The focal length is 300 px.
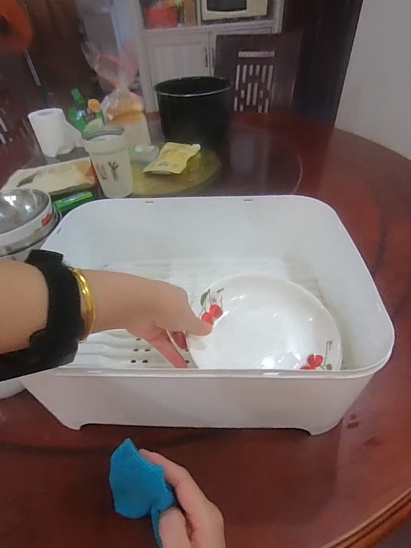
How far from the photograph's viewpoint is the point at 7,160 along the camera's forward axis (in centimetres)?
128.5

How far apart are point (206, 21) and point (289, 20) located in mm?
549

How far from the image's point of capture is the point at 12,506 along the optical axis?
0.994 ft

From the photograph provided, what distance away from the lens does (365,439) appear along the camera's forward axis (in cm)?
33.9

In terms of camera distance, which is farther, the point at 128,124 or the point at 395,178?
the point at 128,124

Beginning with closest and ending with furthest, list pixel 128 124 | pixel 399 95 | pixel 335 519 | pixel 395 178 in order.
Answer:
pixel 335 519 → pixel 395 178 → pixel 128 124 → pixel 399 95

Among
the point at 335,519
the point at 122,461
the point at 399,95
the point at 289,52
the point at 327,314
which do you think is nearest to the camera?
the point at 122,461

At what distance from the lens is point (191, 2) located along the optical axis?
6.383 ft

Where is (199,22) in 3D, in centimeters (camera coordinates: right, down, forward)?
(-3.9, -168.0, 201.6)

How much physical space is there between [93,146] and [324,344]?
563 mm

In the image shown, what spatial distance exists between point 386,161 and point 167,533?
36.79 inches

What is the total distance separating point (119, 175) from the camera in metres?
0.66

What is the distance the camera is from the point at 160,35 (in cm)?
206.3

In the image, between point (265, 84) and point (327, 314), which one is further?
point (265, 84)

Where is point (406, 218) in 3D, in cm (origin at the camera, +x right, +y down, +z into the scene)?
(41.4, -11.5, 62.2)

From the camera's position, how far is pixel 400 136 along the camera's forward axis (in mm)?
1367

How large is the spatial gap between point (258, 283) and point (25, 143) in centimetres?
140.1

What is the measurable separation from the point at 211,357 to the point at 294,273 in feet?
0.71

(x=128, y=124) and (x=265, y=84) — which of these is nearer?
(x=128, y=124)

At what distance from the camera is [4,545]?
283 millimetres

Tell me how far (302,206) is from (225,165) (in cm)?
65.3

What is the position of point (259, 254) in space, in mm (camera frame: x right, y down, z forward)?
(95, -34, 525)

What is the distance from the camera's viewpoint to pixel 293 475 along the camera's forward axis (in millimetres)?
326
